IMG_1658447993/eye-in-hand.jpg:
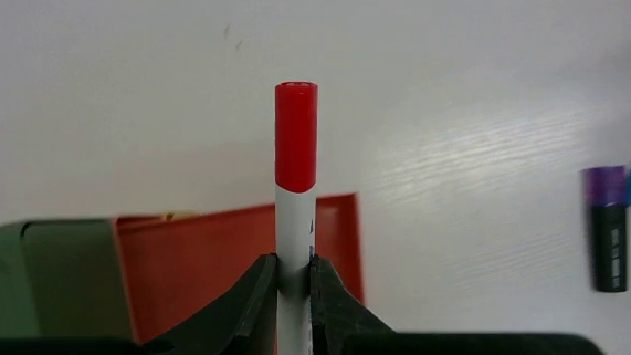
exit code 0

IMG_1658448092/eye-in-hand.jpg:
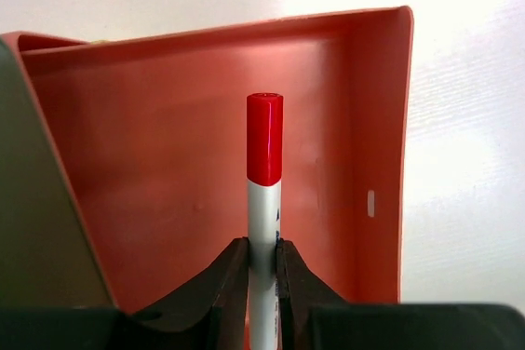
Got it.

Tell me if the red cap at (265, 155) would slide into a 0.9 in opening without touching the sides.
yes

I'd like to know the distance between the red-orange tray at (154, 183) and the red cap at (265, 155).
4.4 in

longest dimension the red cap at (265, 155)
1.2 in

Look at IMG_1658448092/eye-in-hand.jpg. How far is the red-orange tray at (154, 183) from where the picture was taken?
8.2 in

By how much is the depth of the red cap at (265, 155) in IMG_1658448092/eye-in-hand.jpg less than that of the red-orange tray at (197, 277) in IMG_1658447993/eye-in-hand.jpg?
7.6 in

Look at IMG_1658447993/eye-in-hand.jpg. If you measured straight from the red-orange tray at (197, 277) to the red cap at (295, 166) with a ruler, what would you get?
8.3 in

